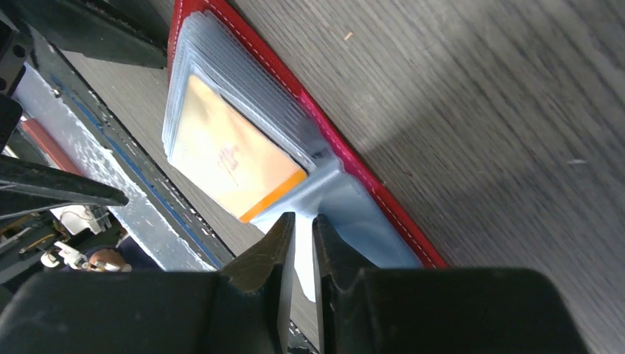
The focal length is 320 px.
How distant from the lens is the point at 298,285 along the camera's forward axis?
23.1cm

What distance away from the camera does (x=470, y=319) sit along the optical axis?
0.101ft

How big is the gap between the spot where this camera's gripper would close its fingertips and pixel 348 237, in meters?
0.028

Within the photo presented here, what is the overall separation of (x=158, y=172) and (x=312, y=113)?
0.774 ft

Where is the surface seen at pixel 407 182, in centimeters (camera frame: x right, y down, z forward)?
(3.3, 0.1, 10.8)

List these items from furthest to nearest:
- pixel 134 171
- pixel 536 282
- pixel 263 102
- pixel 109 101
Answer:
1. pixel 134 171
2. pixel 109 101
3. pixel 263 102
4. pixel 536 282

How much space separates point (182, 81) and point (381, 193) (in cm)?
8.6

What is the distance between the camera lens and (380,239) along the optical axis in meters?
0.121

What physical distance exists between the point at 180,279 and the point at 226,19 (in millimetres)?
106

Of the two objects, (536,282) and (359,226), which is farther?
(359,226)

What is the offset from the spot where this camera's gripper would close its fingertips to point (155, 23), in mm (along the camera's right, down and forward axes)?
(-70, -93, 1)

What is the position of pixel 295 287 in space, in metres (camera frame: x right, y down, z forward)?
(-0.010, 0.080, 0.238)

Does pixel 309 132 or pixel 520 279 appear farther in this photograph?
pixel 309 132

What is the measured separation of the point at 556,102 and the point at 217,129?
0.107 metres

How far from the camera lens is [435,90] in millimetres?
83

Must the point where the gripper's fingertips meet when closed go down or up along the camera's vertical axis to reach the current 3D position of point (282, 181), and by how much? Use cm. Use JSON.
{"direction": "up", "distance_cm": 1.8}

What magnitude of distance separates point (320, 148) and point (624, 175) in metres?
0.079

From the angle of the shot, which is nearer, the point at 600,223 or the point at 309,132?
the point at 600,223

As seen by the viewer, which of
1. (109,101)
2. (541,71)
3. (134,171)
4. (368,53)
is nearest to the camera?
(541,71)

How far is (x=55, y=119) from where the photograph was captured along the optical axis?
19.16 inches

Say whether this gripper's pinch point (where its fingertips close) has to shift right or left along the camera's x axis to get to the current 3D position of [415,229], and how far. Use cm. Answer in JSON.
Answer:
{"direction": "right", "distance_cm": 4.2}

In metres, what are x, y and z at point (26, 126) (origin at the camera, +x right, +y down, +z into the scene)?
(-0.575, -0.111, 0.641)

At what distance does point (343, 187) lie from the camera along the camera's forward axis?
0.119 m

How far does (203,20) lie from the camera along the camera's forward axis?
0.111 meters

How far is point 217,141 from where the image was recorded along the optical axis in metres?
0.132

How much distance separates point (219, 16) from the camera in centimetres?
11.5

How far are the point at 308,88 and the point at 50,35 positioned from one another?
0.453ft
